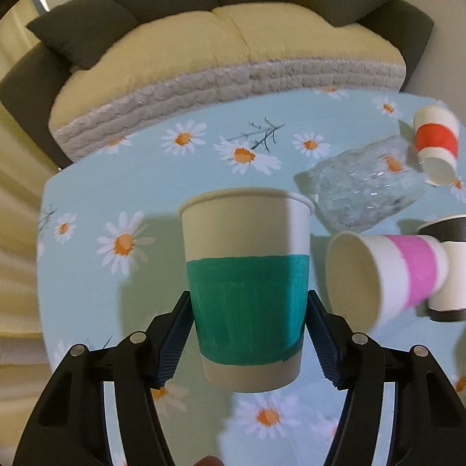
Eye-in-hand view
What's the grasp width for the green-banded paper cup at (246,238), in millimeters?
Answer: 53 mm.
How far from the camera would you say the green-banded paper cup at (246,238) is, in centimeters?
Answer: 8.5 cm.
